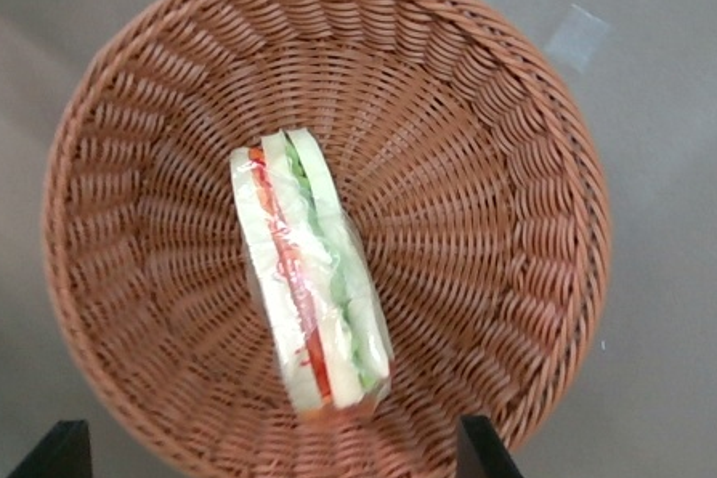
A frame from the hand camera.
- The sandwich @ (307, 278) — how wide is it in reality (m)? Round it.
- about 0.05 metres
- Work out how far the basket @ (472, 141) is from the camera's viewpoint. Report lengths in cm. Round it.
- about 34 centimetres
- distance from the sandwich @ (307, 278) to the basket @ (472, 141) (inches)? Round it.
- about 5 inches
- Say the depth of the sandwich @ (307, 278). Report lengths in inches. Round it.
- about 11 inches
